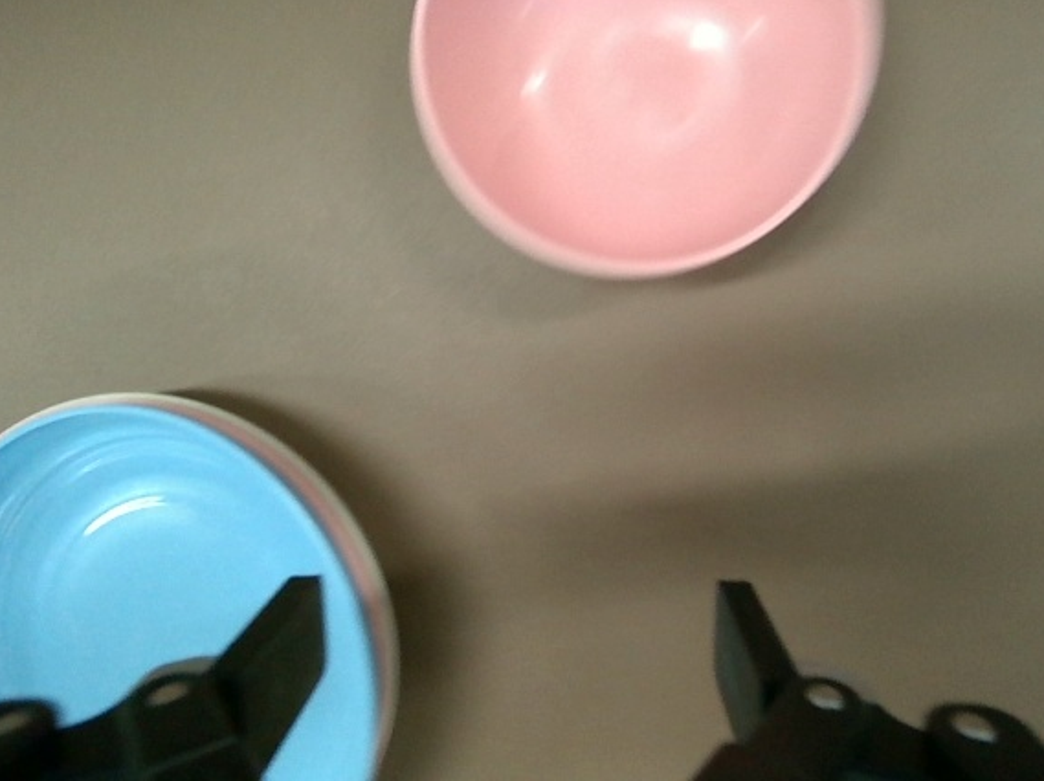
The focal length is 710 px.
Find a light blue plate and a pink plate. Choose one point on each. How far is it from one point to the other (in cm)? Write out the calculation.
Light blue plate: pixel (138, 538), depth ≈ 29.0 cm
Pink plate: pixel (644, 74), depth ≈ 25.6 cm
Difference in the image plane ≈ 27.1 cm
Depth difference = 29.0 - 25.6 = 3.4 cm
Total distance = √(difference in the image plane² + depth difference²) = √(27.1² + 3.4²) = 27.3 cm
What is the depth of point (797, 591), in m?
0.27
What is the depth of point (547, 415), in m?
0.28
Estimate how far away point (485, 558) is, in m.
0.28
